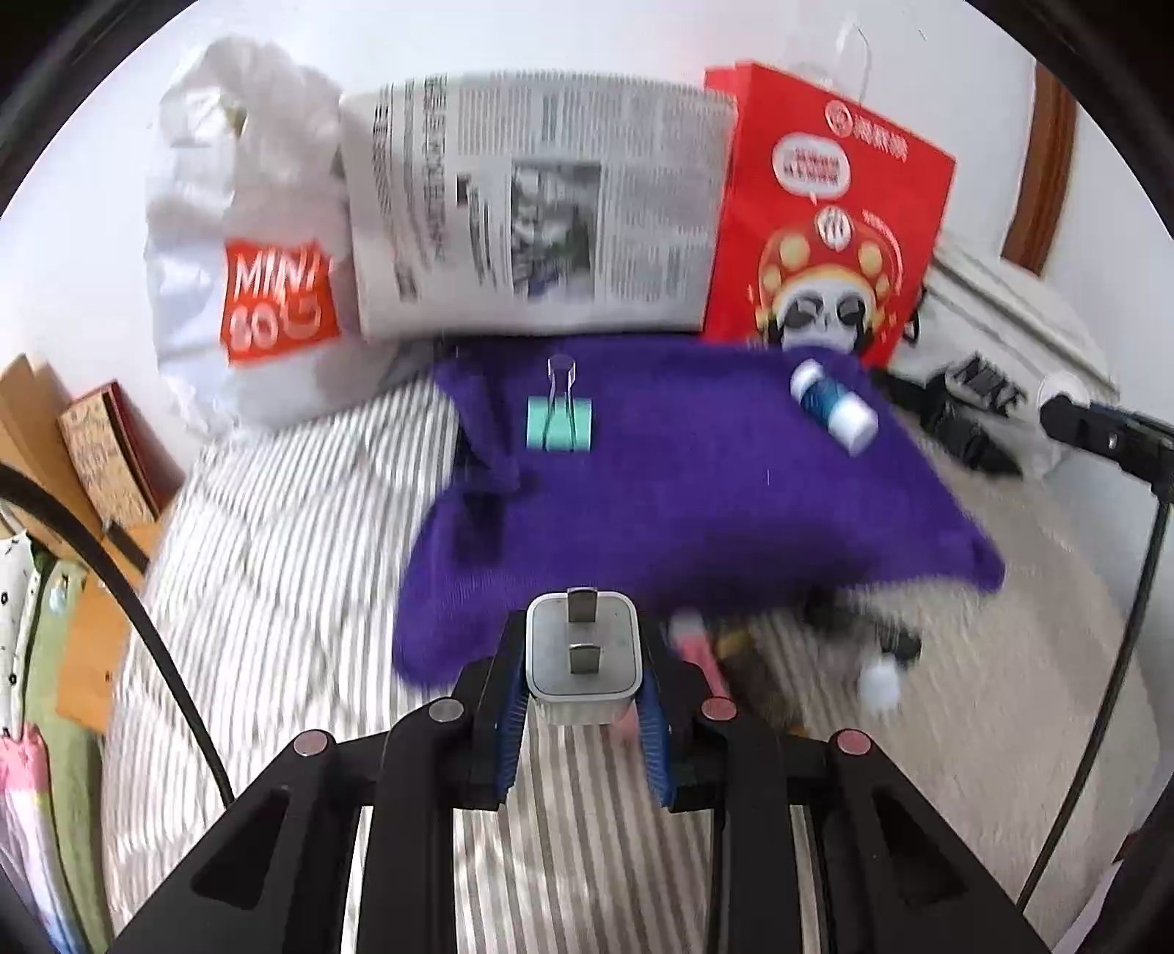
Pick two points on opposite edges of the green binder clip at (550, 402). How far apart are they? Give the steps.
True size ≈ 4.0 cm
Opposite edges: (528, 402), (591, 403)
Apparent size = √((591 - 528)² + (403 - 402)²) = 63 px
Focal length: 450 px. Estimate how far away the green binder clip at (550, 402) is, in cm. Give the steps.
Distance = focal length × true size / apparent size = 450 × 4.0 / 63 = 28.6 cm
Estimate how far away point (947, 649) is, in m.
0.20
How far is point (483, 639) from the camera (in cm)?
18.6
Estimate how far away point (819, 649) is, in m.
0.20
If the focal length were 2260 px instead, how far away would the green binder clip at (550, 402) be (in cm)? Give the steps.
Distance = focal length × true size / apparent size = 2260 × 4.0 / 63 = 143.5 cm
